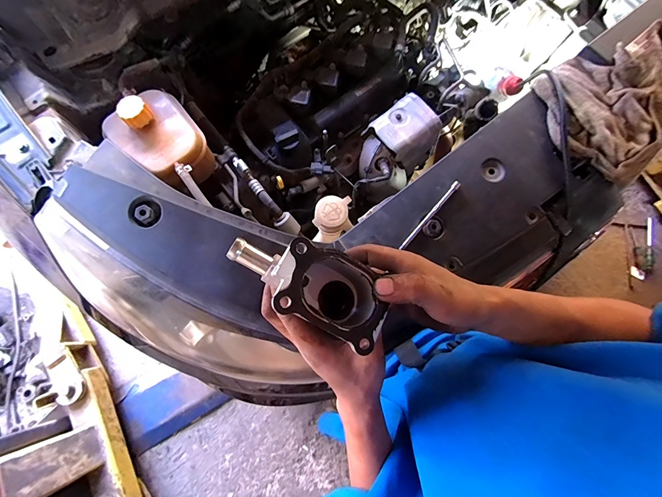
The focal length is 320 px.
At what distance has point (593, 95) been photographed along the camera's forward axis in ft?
1.846

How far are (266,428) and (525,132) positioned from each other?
1.391 meters

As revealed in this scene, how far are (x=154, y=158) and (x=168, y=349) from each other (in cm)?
33.9

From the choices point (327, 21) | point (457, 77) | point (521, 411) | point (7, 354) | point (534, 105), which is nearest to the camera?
point (521, 411)

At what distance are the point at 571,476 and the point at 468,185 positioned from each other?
0.427 m

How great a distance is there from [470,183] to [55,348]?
1.549 meters

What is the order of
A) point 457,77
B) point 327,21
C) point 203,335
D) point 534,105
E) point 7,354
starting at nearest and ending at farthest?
point 203,335 < point 534,105 < point 457,77 < point 327,21 < point 7,354

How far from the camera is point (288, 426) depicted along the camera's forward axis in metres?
1.351

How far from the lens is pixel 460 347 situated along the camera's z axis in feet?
1.209

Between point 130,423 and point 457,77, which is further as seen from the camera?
point 130,423

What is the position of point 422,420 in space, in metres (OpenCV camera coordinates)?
(0.089, 0.167, 0.311)

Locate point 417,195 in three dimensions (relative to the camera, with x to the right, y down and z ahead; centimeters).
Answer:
(14.6, -9.0, 54.2)

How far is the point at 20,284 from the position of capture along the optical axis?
5.206 ft

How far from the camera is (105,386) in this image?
4.272 ft

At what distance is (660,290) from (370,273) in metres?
1.786

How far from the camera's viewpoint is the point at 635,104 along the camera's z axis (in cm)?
54.5

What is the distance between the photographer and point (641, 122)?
1.815 ft

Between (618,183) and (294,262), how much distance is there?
2.151 feet

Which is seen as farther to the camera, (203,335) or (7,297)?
(7,297)

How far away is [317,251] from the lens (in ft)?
0.811

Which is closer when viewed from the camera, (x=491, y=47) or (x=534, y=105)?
(x=534, y=105)

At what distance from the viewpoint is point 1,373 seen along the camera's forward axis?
1.425 m

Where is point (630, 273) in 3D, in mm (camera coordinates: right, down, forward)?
(1330, 111, 1420)
